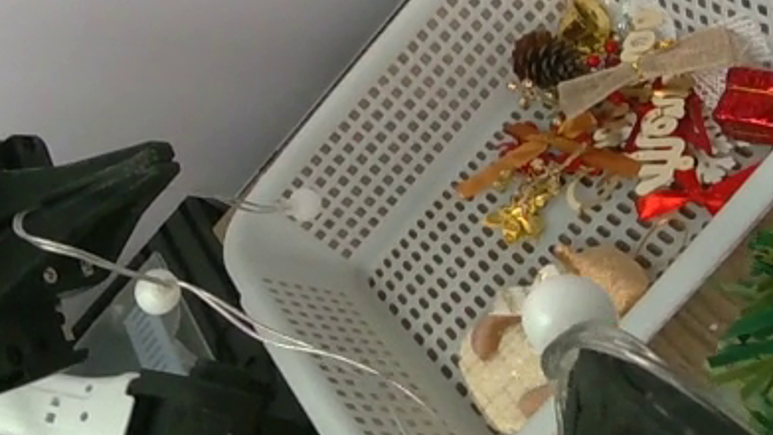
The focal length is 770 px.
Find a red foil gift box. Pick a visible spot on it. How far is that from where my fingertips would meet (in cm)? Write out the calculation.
Where the fingertips would meet: at (299, 397), depth ≈ 9.5 cm
Red foil gift box: at (758, 107), depth ≈ 41.6 cm
Forward = object depth - fingertip depth = 41.6 - 9.5 = 32.1 cm
Right of the fingertips ≈ 25.5 cm
Down from the fingertips ≈ -4.0 cm
Straight-line distance = √(forward² + right² + down²) = √(32.1² + 25.5² + (-4.0)²) = 41.2 cm
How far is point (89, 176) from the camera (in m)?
0.27
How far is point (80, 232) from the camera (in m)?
0.27
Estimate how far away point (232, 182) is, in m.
0.81
